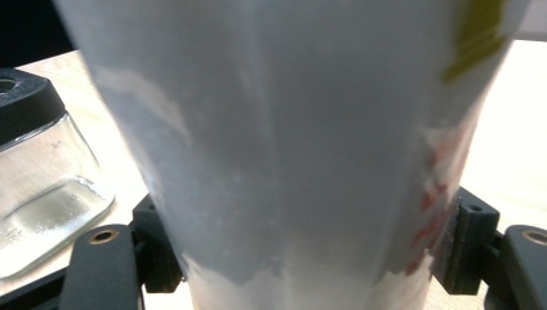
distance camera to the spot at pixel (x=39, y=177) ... 0.143m
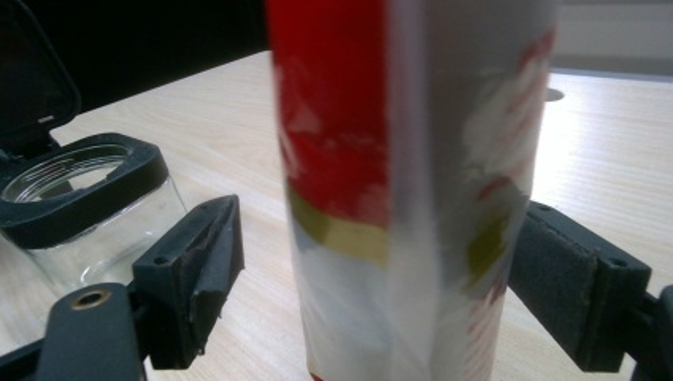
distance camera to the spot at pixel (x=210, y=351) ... 0.175m
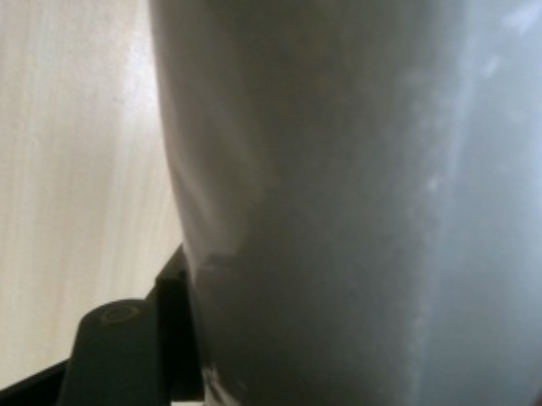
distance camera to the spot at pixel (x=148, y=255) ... 0.281m
